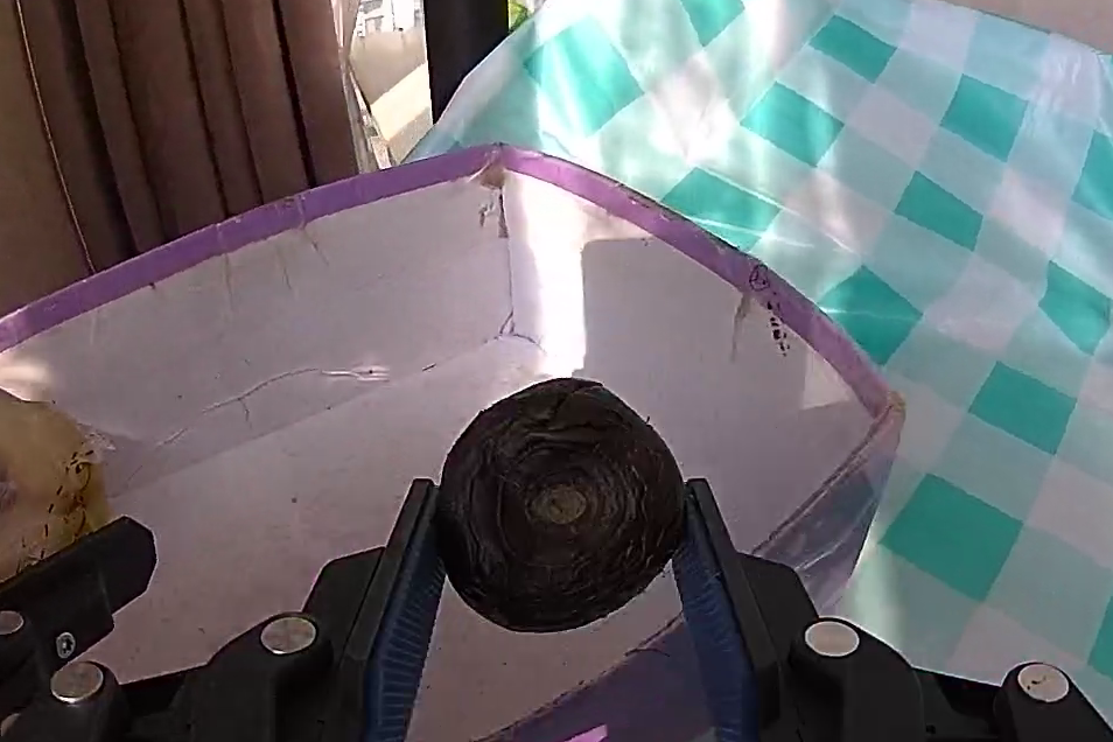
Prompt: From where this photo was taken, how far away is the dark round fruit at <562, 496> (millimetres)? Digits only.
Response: 111

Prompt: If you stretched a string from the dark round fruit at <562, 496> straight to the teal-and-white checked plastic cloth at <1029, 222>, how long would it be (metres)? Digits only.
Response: 0.459

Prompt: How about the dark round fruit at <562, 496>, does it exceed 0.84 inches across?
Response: yes

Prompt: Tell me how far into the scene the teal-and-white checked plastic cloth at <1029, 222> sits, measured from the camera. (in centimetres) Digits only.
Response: 41.9

